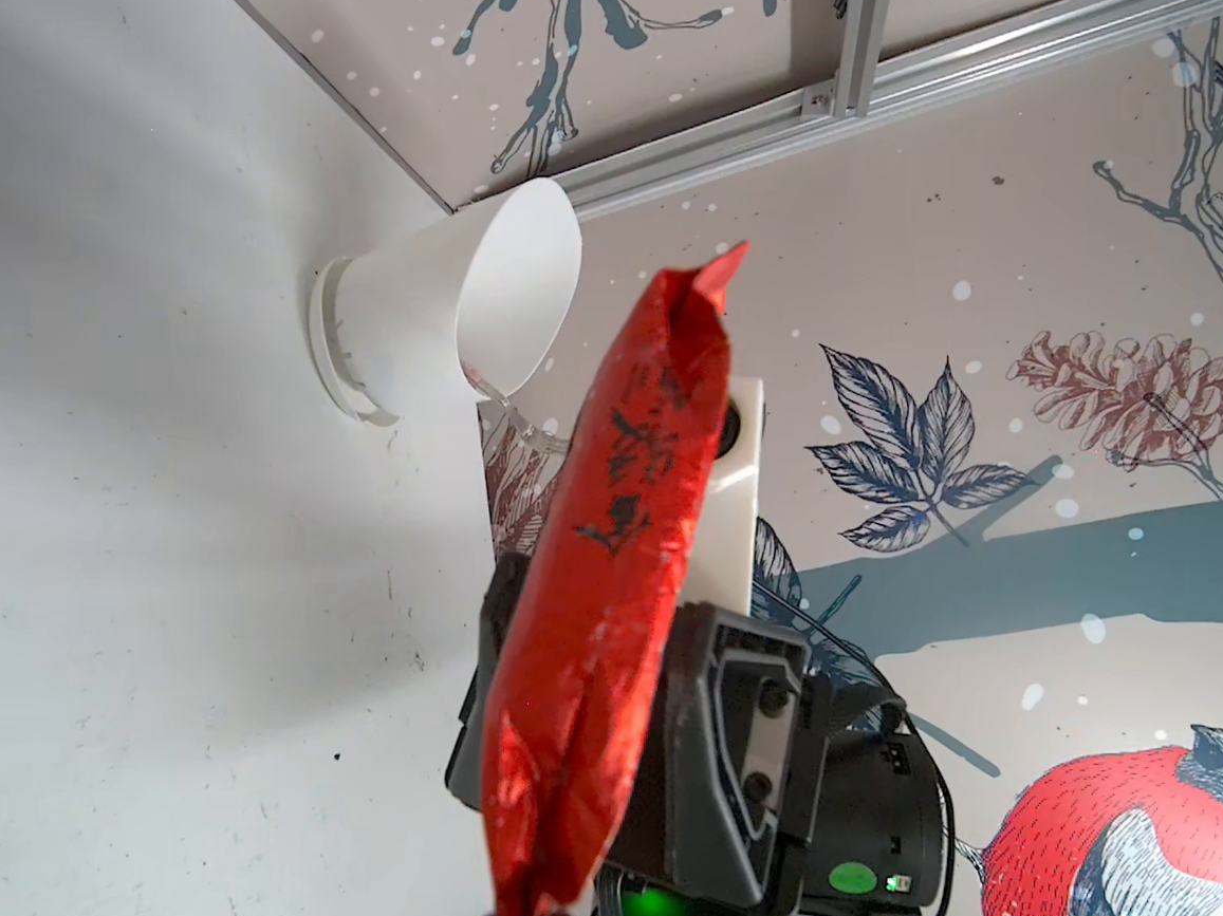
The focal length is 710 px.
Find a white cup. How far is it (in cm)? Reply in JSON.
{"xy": [438, 316], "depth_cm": 45.1}
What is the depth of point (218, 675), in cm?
37.4
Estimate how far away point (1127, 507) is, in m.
0.638
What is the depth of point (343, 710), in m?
0.472
